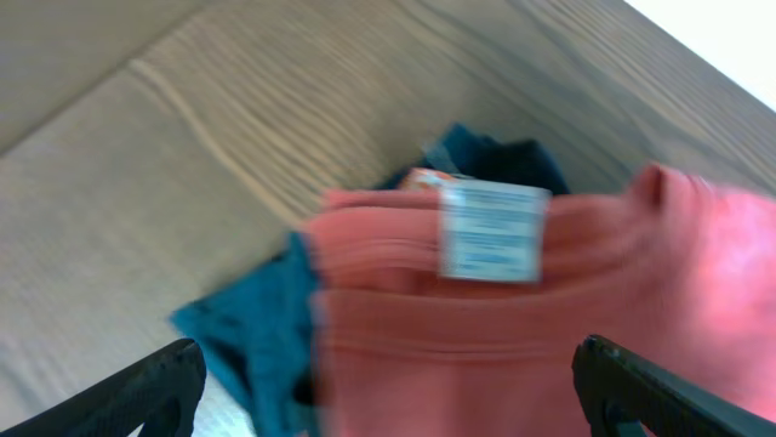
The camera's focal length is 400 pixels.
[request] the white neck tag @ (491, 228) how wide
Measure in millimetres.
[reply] 38 millimetres
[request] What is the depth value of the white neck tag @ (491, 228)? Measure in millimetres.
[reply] 145 millimetres
